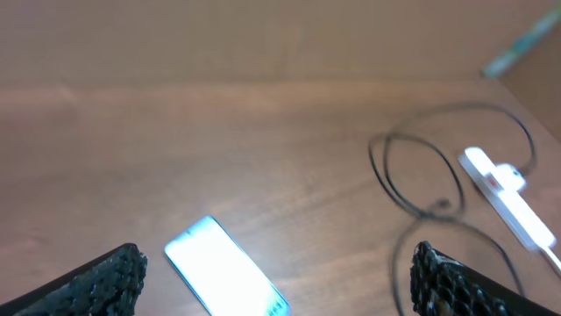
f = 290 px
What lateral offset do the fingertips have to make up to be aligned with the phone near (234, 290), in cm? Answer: Left: 5.7 cm.
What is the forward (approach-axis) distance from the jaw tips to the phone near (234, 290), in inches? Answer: 6.6 in.
